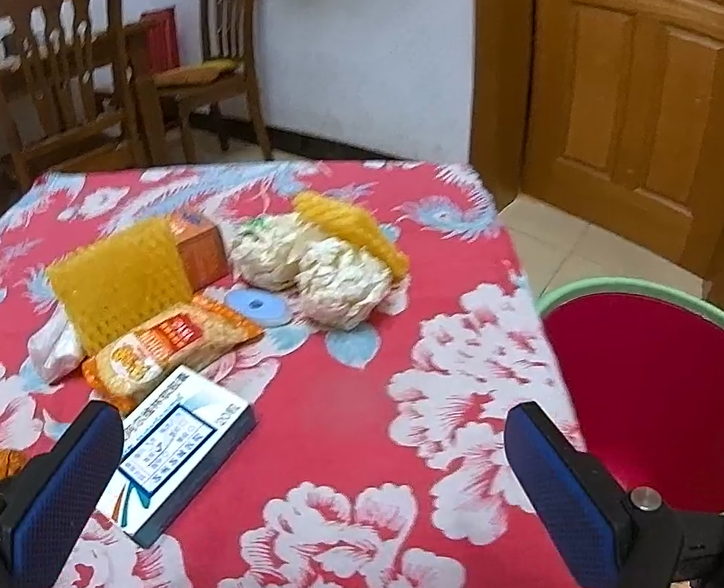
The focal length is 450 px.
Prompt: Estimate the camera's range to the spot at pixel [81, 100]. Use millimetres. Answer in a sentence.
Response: The z-distance from the camera to the spot at pixel [81, 100] is 929 millimetres.

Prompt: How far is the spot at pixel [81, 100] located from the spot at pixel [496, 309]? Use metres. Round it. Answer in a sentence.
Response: From the spot at pixel [81, 100] to the spot at pixel [496, 309] it is 1.15 metres.

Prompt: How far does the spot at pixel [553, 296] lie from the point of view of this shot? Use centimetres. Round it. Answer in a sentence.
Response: The range from the camera to the spot at pixel [553, 296] is 35 centimetres.

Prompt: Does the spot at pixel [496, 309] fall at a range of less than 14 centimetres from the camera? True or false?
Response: False.

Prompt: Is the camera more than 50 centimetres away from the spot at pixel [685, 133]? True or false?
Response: True.

